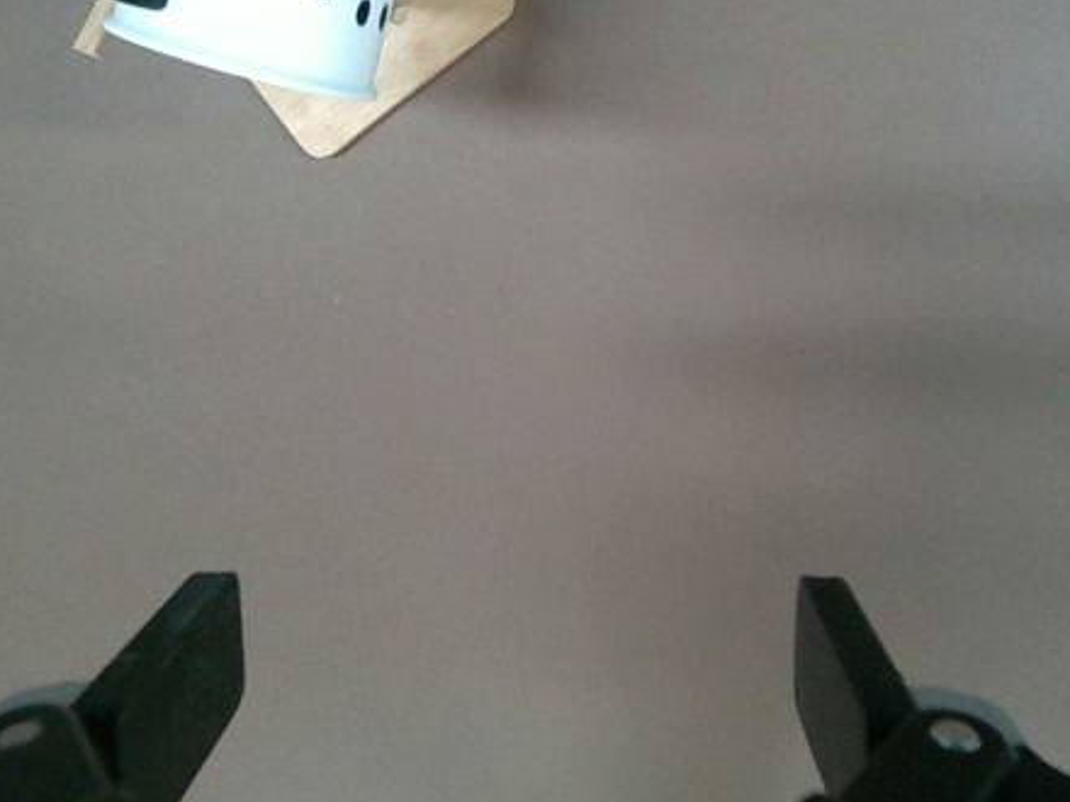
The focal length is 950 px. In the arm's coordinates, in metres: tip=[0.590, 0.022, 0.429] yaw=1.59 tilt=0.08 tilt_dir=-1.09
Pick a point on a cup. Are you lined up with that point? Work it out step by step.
Cup: pixel (297, 15)
Going straight down, the gripper lands at: (611, 284)
Offset right in the image: about -0.084 m
Offset up in the image: about 0.127 m
Image right, in the arm's axes = (cos(yaw), sin(yaw)) = (cos(1.59), sin(1.59)) = (-0.019, 1.000)
Image up, in the arm's axes = (-sin(yaw), cos(yaw)) = (-1.000, -0.019)
Move = offset right * image right + offset up * image up = -0.084 * (-0.019, 1.000) + 0.127 * (-1.000, -0.019) = (-0.125, -0.086) m
New position = tip + move = (0.590, 0.022) + (-0.125, -0.086) = (0.465, -0.064) m
Distance to move = sqrt((-0.125)^2 + (-0.086)^2) = 0.152 m
Lined up (within 0.02 m)? 0.152 >= 0.02, so no
